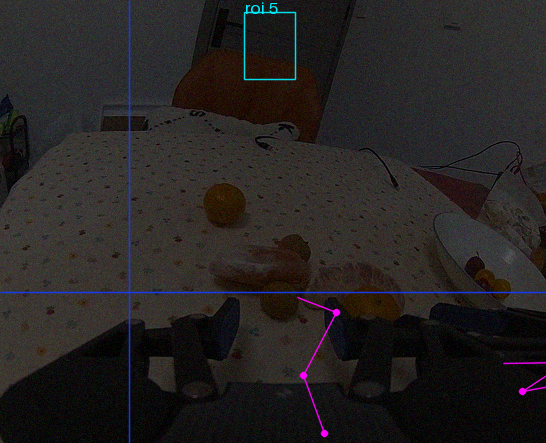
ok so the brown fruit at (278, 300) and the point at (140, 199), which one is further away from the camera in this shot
The point at (140, 199)
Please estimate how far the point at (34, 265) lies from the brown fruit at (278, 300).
Roughly 192 millimeters
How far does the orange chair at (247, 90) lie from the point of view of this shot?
Roughly 897 millimeters
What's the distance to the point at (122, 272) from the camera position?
Roughly 193 millimeters
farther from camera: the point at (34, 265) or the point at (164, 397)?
The point at (34, 265)
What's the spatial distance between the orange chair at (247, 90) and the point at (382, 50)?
Roughly 896 millimeters
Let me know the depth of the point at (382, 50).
Roughly 1282 millimeters
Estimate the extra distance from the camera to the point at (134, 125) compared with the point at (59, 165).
Roughly 1087 millimeters
